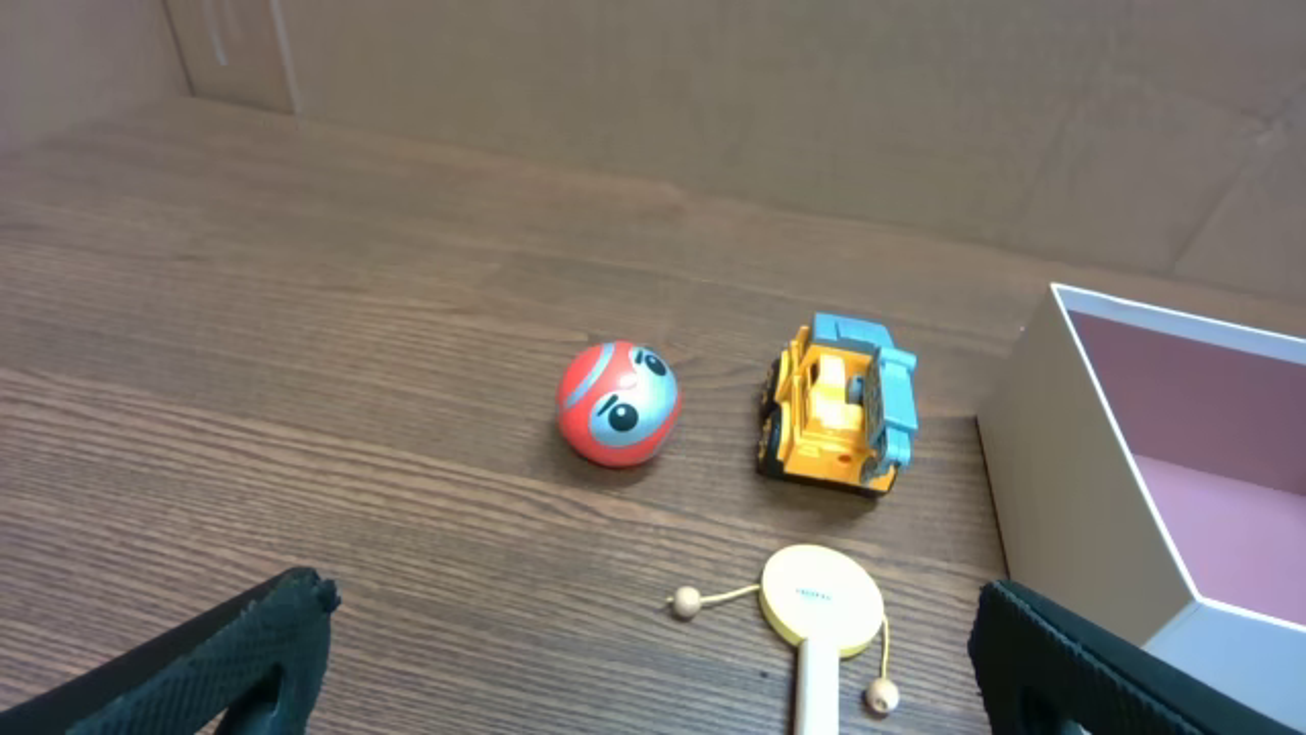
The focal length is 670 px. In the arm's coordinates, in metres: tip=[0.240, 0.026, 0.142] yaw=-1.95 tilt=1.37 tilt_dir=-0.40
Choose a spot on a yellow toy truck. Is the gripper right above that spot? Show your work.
Yellow toy truck: at (837, 437)
Spot straight below the gripper: below the image
Gap right in the image ~ 0.095 m
Gap up in the image ~ 0.157 m
Image right, in the arm's axes = (cos(yaw), sin(yaw)) = (cos(-1.95), sin(-1.95)) = (-0.370, -0.929)
Image up, in the arm's axes = (-sin(yaw), cos(yaw)) = (0.929, -0.370)
Move = gap right * image right + gap up * image up = 0.095 * (-0.370, -0.929) + 0.157 * (0.929, -0.370) = (0.111, -0.146) m
New position = tip + move = (0.240, 0.026) + (0.111, -0.146) = (0.351, -0.120) m
Distance to move = sqrt(0.111**2 + (-0.146)**2) = 0.183 m
Lined up (within 0.02 m)? 0.183 >= 0.02, so no
